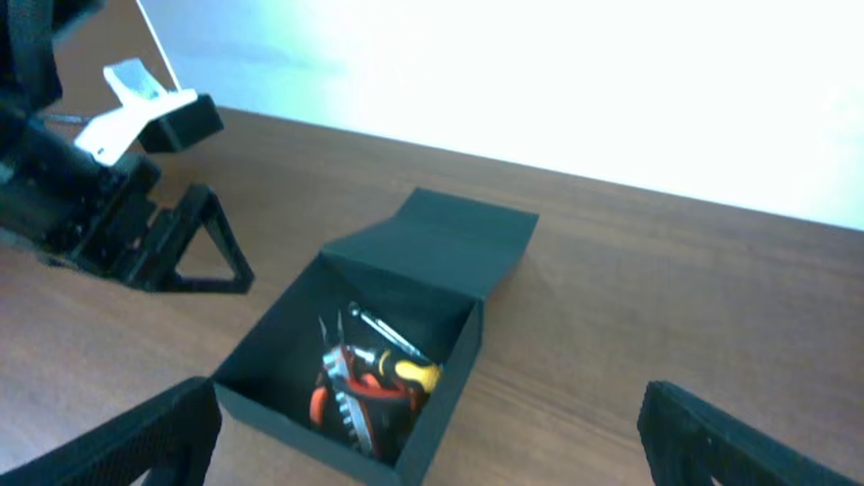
**Question:** Work out how far the yellow-handled screwdriver is from the camera's viewpoint. Measure in centimetres.
**Answer:** 42.6

**Question:** What side-to-side motion aligns the claw with the yellow-handled screwdriver in centimetres?
**Answer:** left: 2.6

